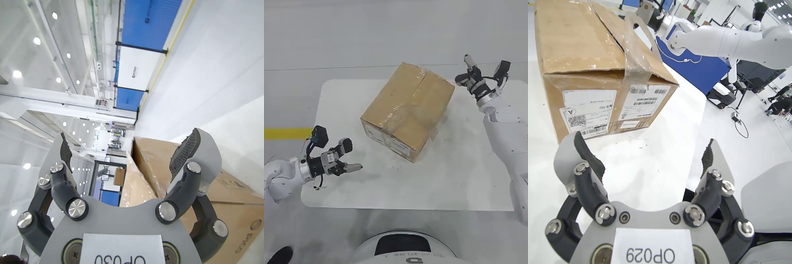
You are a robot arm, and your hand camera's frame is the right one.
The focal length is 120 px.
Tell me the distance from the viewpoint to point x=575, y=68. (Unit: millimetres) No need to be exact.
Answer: 136
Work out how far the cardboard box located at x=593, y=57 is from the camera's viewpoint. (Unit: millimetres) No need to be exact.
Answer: 161
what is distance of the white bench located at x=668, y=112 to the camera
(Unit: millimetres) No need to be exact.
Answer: 483
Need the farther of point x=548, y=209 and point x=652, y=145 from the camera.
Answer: point x=652, y=145
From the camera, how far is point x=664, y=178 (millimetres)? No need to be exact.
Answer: 312
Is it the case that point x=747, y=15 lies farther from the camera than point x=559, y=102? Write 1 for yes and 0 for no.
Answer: 1
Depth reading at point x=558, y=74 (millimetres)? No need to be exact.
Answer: 125
